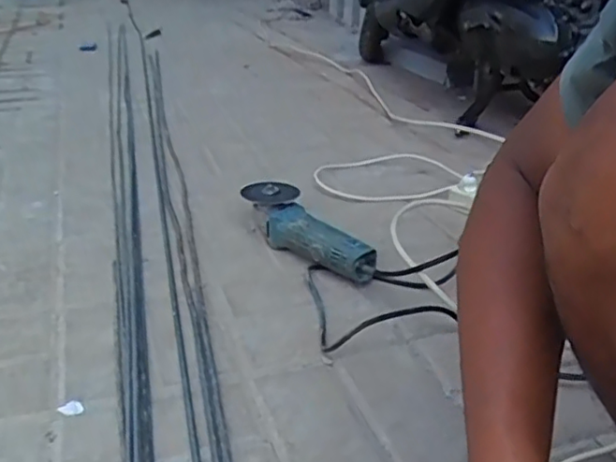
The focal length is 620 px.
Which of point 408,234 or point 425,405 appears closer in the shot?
point 425,405

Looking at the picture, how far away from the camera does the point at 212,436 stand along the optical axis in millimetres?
649

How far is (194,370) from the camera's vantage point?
0.73 meters

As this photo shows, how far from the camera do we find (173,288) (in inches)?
35.05

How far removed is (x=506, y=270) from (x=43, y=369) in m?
0.60

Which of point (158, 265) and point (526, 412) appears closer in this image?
point (526, 412)

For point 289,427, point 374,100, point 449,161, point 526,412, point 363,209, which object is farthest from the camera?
point 374,100

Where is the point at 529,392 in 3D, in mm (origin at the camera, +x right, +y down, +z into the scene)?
(125, 91, 348)

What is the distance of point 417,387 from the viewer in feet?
2.38

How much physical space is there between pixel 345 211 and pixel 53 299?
0.54 meters

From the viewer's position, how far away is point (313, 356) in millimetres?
777

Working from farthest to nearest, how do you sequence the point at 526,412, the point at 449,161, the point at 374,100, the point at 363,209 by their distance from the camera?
the point at 374,100 → the point at 449,161 → the point at 363,209 → the point at 526,412

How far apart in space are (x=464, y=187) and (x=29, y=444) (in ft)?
2.73

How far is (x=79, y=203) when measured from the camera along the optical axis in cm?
120.3

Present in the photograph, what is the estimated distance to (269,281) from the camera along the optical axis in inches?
36.10

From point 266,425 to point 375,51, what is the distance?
1871 millimetres

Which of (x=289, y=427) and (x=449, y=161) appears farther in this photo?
(x=449, y=161)

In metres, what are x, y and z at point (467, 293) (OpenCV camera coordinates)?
(0.106, 0.041, 0.409)

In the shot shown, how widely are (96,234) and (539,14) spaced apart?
974 millimetres

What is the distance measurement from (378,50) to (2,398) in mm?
1897

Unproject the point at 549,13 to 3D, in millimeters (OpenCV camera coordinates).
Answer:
(490, -442, 1255)

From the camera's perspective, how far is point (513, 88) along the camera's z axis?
1.66m

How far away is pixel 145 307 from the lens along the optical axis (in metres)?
0.89
